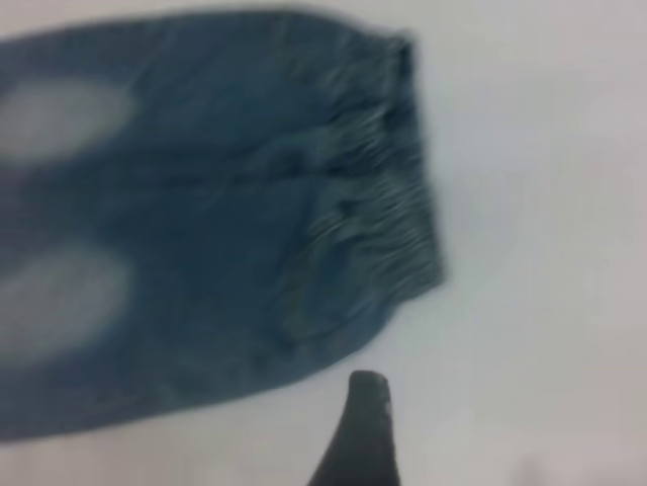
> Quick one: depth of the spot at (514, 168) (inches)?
around 18.5 inches
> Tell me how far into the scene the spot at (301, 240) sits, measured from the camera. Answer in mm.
around 499 millimetres
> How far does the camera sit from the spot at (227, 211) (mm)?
around 531 millimetres
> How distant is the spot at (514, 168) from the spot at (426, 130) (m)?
around 0.077 metres
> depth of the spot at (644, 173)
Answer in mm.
around 442 millimetres
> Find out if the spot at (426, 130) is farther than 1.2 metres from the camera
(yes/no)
no
